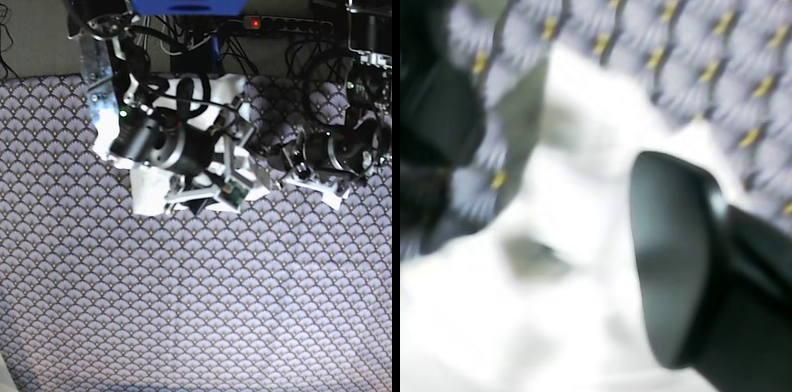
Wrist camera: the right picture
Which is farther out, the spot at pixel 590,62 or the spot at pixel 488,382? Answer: the spot at pixel 590,62
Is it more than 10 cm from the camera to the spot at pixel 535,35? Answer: Yes.
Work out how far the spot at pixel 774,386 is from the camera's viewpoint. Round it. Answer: The depth is 8 cm.
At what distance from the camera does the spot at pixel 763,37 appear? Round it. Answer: Approximately 28 cm.
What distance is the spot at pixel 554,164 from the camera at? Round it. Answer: Its depth is about 26 cm.
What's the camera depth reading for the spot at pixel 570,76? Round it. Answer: I'd say 26 cm.
